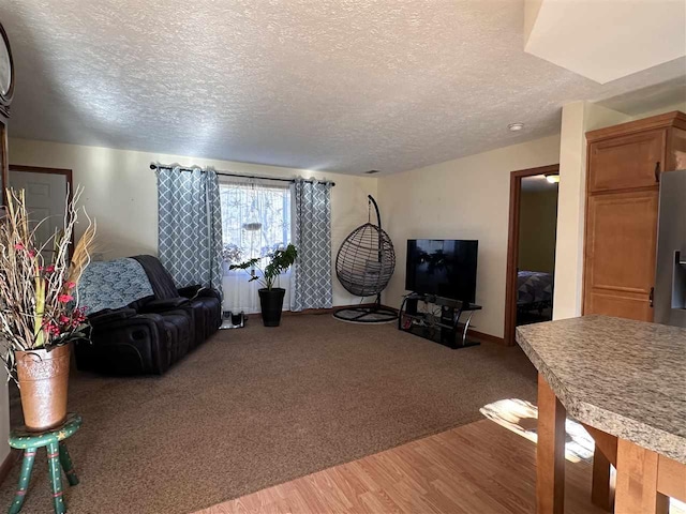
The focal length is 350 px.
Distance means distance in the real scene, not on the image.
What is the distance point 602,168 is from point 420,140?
183cm

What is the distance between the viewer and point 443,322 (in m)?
4.34

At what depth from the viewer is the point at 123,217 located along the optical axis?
4699 millimetres

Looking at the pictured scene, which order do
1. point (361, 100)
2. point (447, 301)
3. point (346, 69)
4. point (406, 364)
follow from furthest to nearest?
point (447, 301) → point (406, 364) → point (361, 100) → point (346, 69)

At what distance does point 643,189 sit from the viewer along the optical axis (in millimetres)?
2426

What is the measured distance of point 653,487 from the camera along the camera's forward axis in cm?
67

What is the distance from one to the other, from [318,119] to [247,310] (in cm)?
332

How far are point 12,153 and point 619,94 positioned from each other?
20.6ft

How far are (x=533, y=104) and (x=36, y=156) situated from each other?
549 cm

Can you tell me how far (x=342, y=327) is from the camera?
16.5 ft

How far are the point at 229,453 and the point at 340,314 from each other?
12.5 ft

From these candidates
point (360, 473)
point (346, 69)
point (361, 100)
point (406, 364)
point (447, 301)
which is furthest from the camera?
point (447, 301)

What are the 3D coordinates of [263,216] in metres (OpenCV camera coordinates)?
(-1.26, -0.63, 5.50)

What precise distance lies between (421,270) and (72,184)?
469cm

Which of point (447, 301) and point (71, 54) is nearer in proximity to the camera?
point (71, 54)

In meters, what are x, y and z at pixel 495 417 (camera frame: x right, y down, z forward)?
(1.09, 1.14, 2.48)

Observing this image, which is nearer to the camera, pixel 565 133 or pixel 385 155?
pixel 565 133

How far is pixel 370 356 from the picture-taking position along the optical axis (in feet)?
12.3

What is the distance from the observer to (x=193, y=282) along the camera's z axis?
4.94m

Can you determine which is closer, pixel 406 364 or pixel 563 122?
pixel 563 122

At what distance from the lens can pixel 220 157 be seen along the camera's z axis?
5.03 m

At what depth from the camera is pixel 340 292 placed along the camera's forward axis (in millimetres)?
6223

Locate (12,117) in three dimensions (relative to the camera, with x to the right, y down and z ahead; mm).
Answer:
(-3199, -1353, 3373)
